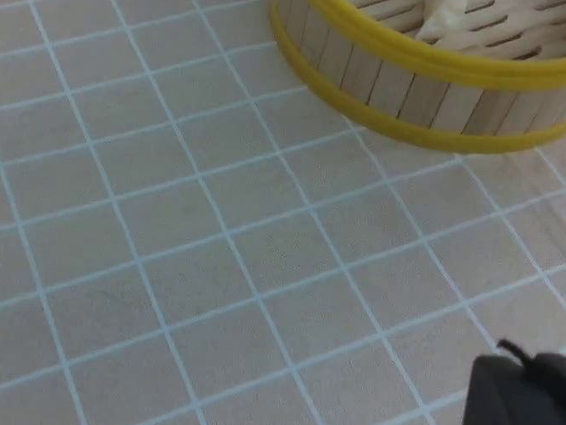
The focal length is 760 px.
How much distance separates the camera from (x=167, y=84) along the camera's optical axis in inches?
17.17

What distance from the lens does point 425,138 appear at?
1.413 feet

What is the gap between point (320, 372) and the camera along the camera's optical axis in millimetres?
351

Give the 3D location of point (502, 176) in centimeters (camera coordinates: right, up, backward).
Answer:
(12.1, 2.0, -43.3)

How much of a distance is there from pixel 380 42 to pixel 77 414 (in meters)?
0.232

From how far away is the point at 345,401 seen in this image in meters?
0.345

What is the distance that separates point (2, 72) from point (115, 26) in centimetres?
7.3

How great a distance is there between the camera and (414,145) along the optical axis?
1.431ft

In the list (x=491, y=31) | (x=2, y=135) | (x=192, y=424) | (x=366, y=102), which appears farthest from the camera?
(x=491, y=31)

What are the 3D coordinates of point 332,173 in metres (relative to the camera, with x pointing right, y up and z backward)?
(0.027, 0.021, -0.416)

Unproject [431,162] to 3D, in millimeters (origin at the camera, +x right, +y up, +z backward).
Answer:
(82, 28, -431)

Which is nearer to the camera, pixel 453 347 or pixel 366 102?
pixel 453 347

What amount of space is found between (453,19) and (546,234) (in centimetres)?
13.0

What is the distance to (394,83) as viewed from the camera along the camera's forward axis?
1.340 feet

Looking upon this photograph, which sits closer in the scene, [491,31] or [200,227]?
[200,227]

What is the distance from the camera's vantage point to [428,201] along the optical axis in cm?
41.5

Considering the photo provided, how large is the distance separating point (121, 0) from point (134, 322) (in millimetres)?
220

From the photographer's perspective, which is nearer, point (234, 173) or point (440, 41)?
point (234, 173)

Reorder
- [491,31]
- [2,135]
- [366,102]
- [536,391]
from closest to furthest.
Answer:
[536,391] → [2,135] → [366,102] → [491,31]

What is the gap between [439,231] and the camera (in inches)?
15.97

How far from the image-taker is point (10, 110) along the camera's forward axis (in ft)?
1.342

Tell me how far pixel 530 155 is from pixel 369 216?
0.108 meters

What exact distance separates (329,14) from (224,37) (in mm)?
84
